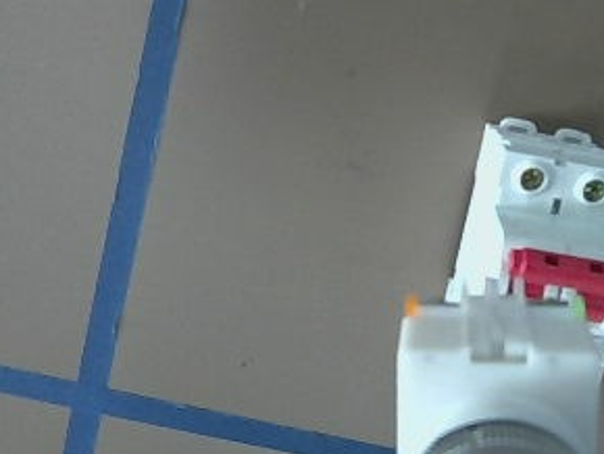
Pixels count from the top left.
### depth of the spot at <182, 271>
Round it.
Somewhere near 12 in.

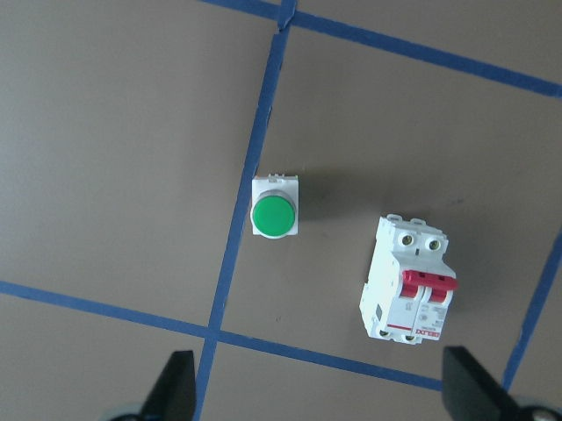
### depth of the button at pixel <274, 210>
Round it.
Somewhere near 9 in.

